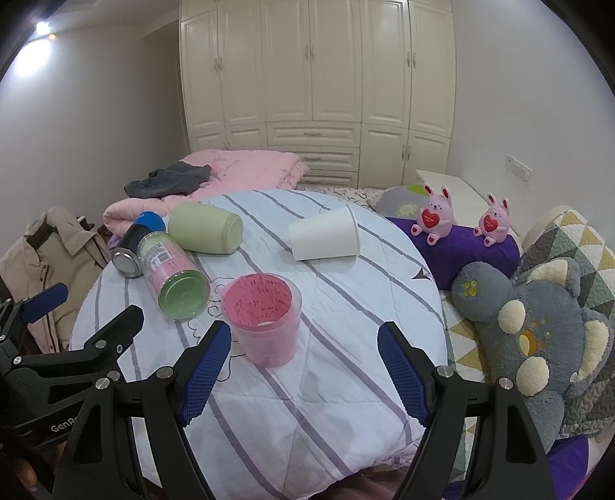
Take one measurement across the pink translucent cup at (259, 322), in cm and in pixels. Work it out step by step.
Actual span ≈ 8.5 cm
Opposite edges: (255, 364), (264, 273)
Span in pixels = √((264 - 255)² + (364 - 273)²) = 91 px
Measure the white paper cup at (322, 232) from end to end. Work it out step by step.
Actual span ≈ 8.7 cm
Opposite edges: (290, 236), (357, 229)
Span in pixels = √((357 - 290)² + (236 - 229)²) = 67 px
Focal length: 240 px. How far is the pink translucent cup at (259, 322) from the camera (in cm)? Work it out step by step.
Distance from the camera = focal length · actual span / span in pixels = 240 · 8.5 / 91 = 22.4 cm
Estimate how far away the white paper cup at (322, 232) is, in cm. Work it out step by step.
Distance from the camera = focal length · actual span / span in pixels = 240 · 8.7 / 67 = 31.2 cm
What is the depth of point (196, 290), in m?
0.248
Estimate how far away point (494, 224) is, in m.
0.560
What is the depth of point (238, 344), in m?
0.229
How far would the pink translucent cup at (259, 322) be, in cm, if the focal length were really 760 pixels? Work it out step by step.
Distance from the camera = focal length · actual span / span in pixels = 760 · 8.5 / 91 = 71.0 cm
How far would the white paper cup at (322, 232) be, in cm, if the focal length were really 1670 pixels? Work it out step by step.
Distance from the camera = focal length · actual span / span in pixels = 1670 · 8.7 / 67 = 216.9 cm
